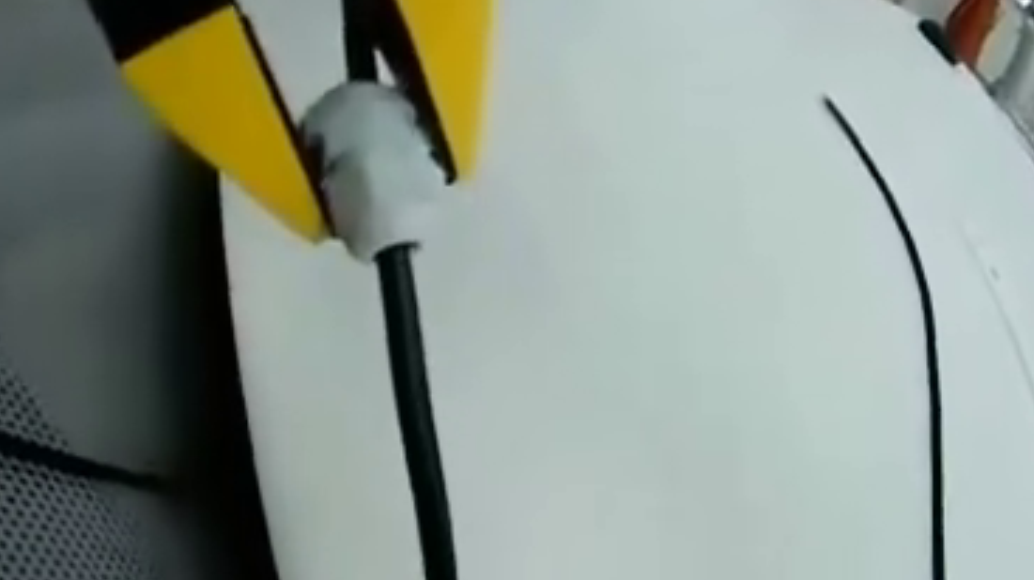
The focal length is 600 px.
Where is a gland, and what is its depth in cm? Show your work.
Pixel: (373, 156)
Edge pixels: (319, 184), (429, 147)
Span in pixels = √((429 − 319)² + (184 − 147)²) = 116 px
Real span ≈ 2.1 cm
Depth = focal length × real span / span in pixels = 600 × 2.1 / 116 = 10.9 cm
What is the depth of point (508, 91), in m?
0.29
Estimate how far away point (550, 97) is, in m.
0.29
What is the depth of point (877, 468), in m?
0.25
